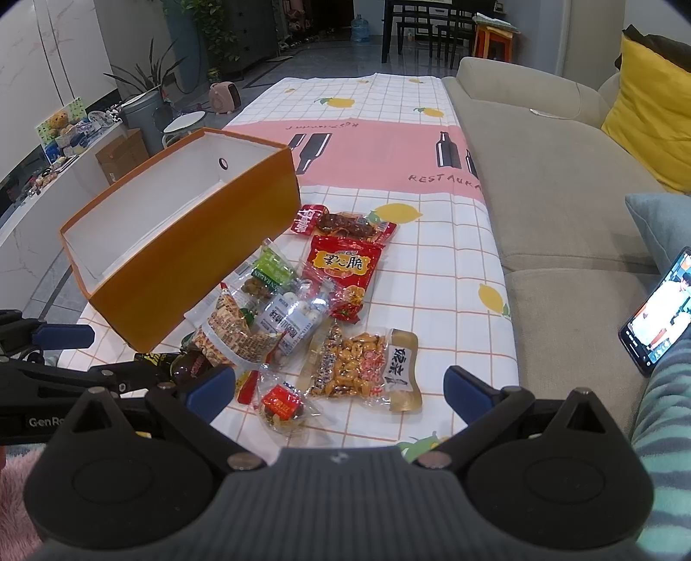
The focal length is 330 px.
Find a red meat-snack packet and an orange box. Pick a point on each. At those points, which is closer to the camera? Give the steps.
Red meat-snack packet: pixel (349, 262), depth ≈ 36.3 cm
Orange box: pixel (169, 230), depth ≈ 28.9 cm
Comparison: 28.9 < 36.3
Closer: orange box
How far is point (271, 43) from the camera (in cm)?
298.5
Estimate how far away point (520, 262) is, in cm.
40.0
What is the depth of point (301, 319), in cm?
30.9
